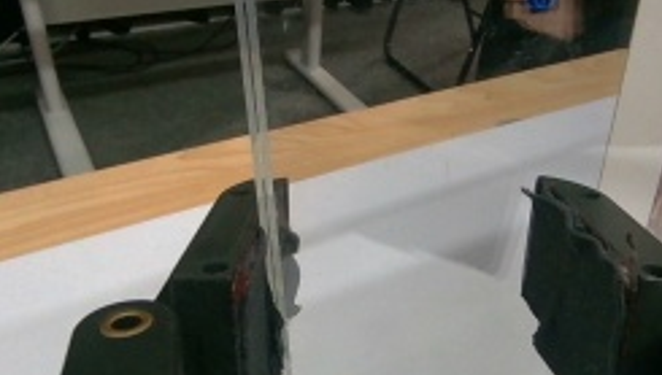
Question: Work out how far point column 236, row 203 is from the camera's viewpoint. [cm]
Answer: 9.6

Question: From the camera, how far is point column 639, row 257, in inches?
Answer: 3.0

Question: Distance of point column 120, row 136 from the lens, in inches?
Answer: 61.1

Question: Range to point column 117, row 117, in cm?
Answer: 163.4

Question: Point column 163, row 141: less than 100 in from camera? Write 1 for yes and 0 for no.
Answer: 1

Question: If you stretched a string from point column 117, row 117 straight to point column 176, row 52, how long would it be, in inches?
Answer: 17.6

